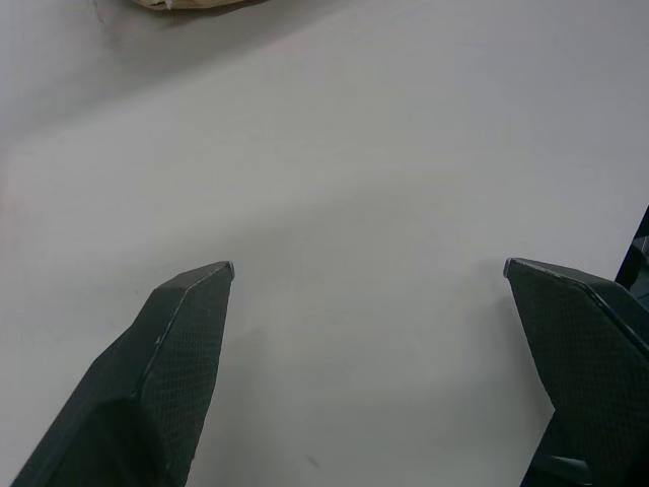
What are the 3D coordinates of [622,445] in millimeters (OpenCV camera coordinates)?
(46, 31, 61)

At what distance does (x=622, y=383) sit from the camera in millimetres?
61

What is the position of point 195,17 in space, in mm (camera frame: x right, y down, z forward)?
(-71, -128, 220)

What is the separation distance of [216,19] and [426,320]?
19.9 centimetres

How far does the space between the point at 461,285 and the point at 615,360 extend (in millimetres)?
49

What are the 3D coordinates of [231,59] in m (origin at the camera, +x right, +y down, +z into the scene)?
(-0.045, -0.093, 0.196)

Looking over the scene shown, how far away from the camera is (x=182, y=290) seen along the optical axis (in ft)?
0.239

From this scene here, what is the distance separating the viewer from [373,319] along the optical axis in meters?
0.111

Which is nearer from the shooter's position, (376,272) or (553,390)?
(553,390)

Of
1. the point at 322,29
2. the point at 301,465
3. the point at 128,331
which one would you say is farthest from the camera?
the point at 322,29

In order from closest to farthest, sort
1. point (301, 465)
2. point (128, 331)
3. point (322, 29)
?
1. point (128, 331)
2. point (301, 465)
3. point (322, 29)

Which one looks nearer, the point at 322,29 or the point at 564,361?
the point at 564,361

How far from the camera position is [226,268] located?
9.7 centimetres

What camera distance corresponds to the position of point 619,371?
0.062 metres

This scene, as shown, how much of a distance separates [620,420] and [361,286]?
6.7 centimetres

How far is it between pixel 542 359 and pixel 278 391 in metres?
0.062

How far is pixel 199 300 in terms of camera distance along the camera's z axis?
0.078m

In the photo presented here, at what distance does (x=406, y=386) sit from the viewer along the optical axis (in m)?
0.100

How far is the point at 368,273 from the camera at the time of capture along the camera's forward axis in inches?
4.65

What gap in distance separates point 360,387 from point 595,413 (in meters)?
0.051

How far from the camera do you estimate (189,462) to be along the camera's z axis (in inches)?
2.80

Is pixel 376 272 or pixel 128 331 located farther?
pixel 376 272
